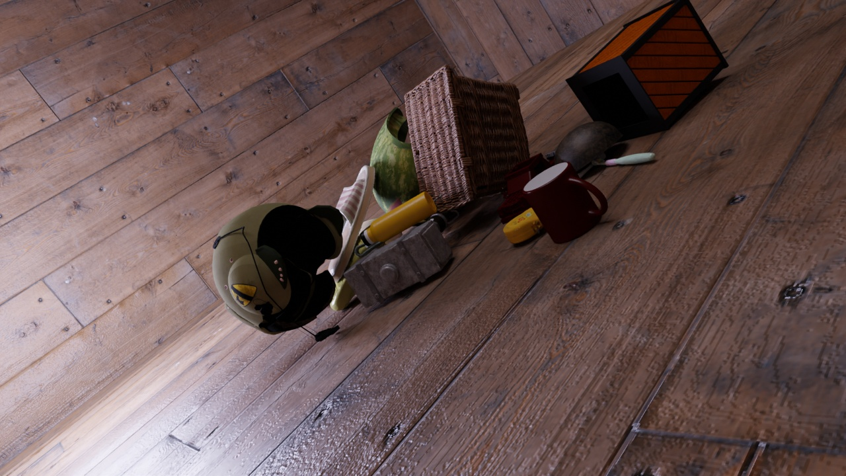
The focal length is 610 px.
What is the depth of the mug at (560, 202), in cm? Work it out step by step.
Opposite edges: (544, 170), (587, 232)
Actual span ≈ 9.8 cm
Apparent span = √((587 - 544)² + (232 - 170)²) = 75 px
Distance = focal length × actual span / apparent span = 610 × 9.8 / 75 = 79.7 cm
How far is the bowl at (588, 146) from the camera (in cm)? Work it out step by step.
Opposite edges: (557, 163), (600, 121)
Actual span ≈ 10.0 cm
Apparent span = √((600 - 557)² + (163 - 121)²) = 60 px
Distance = focal length × actual span / apparent span = 610 × 10.0 / 60 = 101.7 cm
